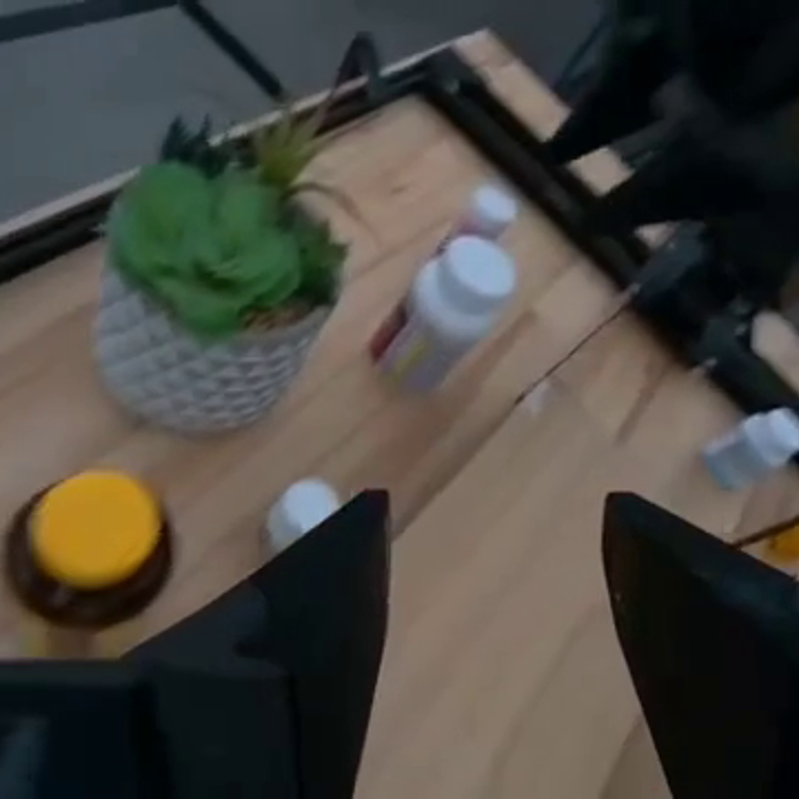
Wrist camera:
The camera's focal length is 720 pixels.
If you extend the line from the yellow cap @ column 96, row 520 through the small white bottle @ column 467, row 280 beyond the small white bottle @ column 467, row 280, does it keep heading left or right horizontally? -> Right.
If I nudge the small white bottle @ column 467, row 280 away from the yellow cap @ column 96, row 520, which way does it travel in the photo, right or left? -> Right.
